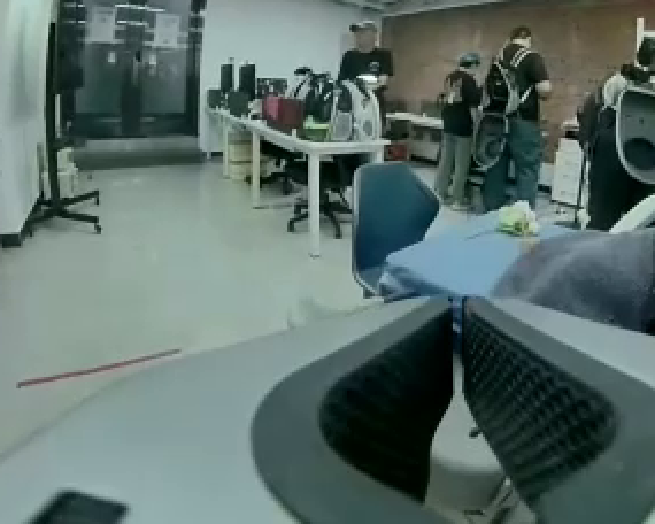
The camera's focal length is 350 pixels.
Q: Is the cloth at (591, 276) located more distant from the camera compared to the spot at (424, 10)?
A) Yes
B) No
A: B
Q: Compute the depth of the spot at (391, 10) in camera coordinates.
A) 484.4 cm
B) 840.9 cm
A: A
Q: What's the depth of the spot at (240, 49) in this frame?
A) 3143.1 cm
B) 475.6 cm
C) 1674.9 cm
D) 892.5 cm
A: B
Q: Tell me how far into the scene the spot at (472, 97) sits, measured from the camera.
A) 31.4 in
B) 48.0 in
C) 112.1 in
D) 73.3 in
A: C
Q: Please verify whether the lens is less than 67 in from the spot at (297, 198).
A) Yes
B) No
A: B
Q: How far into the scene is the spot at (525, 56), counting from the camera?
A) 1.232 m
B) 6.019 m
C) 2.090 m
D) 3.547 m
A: C
